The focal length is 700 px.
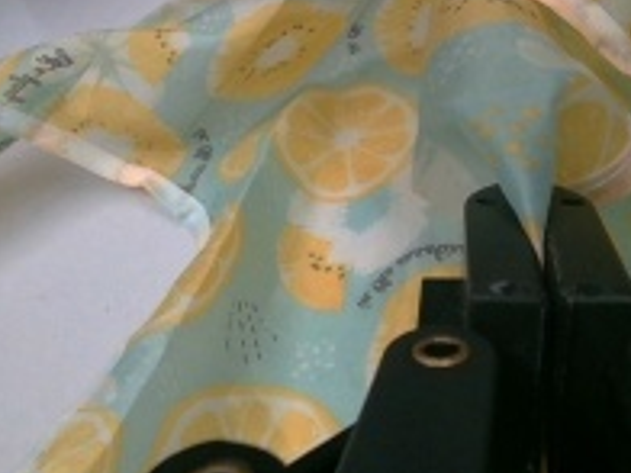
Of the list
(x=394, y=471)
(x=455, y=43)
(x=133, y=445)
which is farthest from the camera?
(x=133, y=445)

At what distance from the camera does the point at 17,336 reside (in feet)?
0.74

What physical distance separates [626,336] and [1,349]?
0.642ft

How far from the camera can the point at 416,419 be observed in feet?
0.20

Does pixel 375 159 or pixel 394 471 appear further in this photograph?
pixel 375 159

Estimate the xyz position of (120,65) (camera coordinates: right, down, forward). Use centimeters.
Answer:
(-5.9, -5.4, 23.0)

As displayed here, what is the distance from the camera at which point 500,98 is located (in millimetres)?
123

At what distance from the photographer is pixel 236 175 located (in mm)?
226

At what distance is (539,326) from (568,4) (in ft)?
0.37

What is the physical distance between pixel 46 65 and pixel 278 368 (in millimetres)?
122

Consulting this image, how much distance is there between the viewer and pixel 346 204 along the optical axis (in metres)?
0.21

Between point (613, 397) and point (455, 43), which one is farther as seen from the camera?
point (455, 43)

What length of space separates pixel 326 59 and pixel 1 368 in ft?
0.42

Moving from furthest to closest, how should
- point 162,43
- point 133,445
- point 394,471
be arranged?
1. point 162,43
2. point 133,445
3. point 394,471

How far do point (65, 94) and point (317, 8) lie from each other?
8.5 cm

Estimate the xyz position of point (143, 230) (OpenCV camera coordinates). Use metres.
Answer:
(-0.053, -0.003, 0.235)

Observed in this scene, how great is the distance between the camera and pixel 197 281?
0.657 ft

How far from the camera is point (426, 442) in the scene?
5.9 cm

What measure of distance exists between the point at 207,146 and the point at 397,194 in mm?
67

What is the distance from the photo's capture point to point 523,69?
12.8cm

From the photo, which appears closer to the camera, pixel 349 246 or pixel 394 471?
pixel 394 471

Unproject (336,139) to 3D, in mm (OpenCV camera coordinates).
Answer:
(7, -30, 217)

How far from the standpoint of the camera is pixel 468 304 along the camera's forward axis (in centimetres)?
7.7
